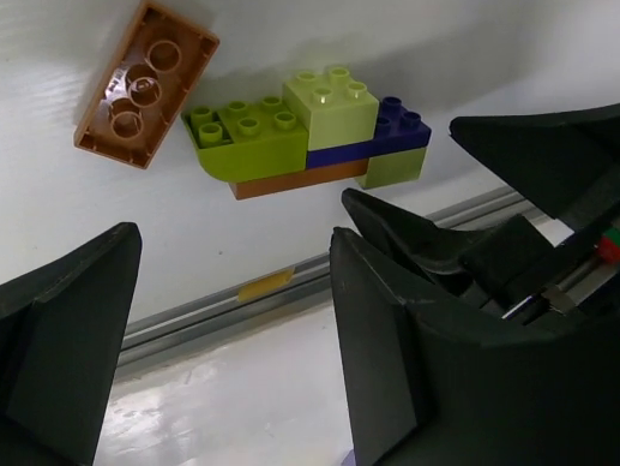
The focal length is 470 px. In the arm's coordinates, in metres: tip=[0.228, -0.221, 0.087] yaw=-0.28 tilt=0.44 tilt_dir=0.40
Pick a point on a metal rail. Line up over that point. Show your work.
Metal rail: at (224, 304)
Spot straight below the gripper: (187, 148)
Gap right in the image ≈ 0.021 m
Gap up in the image ≈ -0.132 m
Image right, in the arm's axes = (cos(yaw), sin(yaw)) = (cos(-0.28), sin(-0.28)) = (0.961, -0.276)
Image up, in the arm's axes = (-sin(yaw), cos(yaw)) = (0.276, 0.961)
Move = gap right · image right + gap up · image up = 0.021 · (0.961, -0.276) + (-0.132) · (0.276, 0.961) = (-0.016, -0.133) m
New position = tip + move = (0.228, -0.221) + (-0.016, -0.133) = (0.212, -0.354) m
Length of the move = √((-0.016)² + (-0.133)²) = 0.134 m
Lined up before the move (within 0.02 m)? 0.134 ≥ 0.02, so no
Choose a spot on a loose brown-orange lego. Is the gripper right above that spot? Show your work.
Loose brown-orange lego: at (146, 82)
Spot straight below the gripper: (187, 148)
Gap right in the image ≈ -0.012 m
Gap up in the image ≈ 0.026 m
Image right, in the arm's axes = (cos(yaw), sin(yaw)) = (cos(-0.28), sin(-0.28)) = (0.961, -0.276)
Image up, in the arm's axes = (-sin(yaw), cos(yaw)) = (0.276, 0.961)
Move = gap right · image right + gap up · image up = -0.012 · (0.961, -0.276) + 0.026 · (0.276, 0.961) = (-0.004, 0.028) m
New position = tip + move = (0.228, -0.221) + (-0.004, 0.028) = (0.224, -0.193) m
Length of the move = √((-0.004)² + 0.028²) = 0.028 m
Lined up (within 0.02 m)? 0.028 ≥ 0.02, so no
